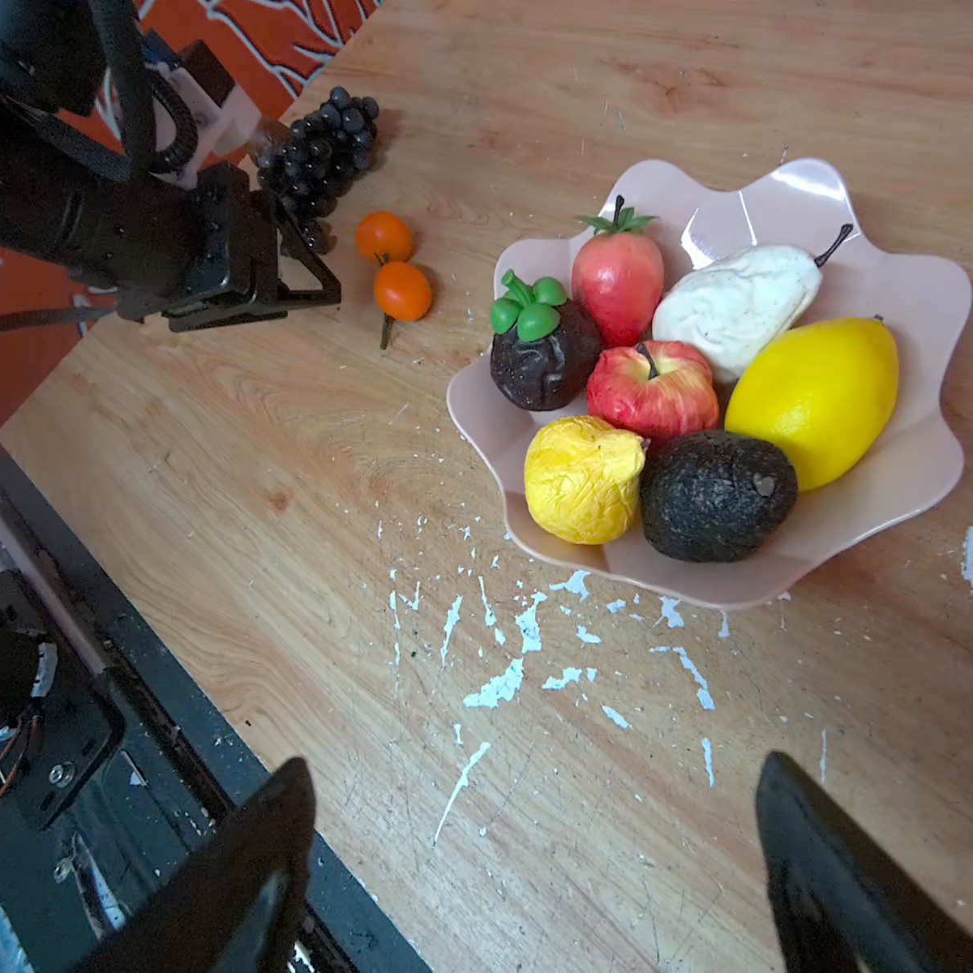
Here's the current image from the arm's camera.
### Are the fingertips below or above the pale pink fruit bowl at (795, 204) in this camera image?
below

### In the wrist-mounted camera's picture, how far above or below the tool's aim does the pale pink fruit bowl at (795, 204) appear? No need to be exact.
up 0.07 m

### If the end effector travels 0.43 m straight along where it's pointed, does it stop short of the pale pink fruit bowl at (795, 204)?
no

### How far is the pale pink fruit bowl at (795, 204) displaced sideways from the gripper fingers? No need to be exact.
right 0.15 m

